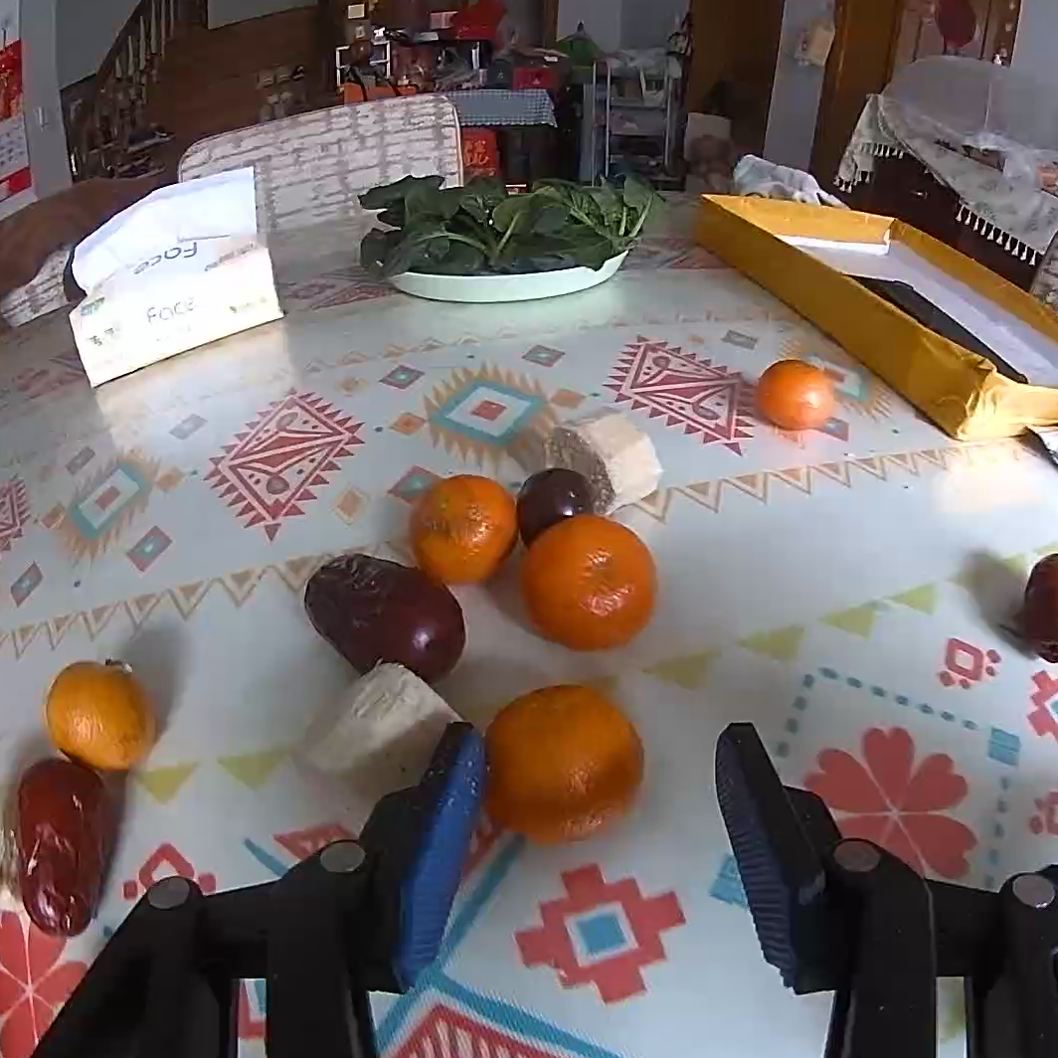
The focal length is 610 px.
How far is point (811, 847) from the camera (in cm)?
7.8
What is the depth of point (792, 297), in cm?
36.5
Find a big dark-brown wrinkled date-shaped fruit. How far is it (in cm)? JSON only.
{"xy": [1055, 588], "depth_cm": 17.2}
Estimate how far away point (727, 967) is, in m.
0.12
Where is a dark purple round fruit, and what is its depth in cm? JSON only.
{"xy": [553, 494], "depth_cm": 18.0}
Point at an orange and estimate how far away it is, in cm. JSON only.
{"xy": [564, 759], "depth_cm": 12.2}
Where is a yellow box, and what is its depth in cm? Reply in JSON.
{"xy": [951, 382], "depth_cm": 26.2}
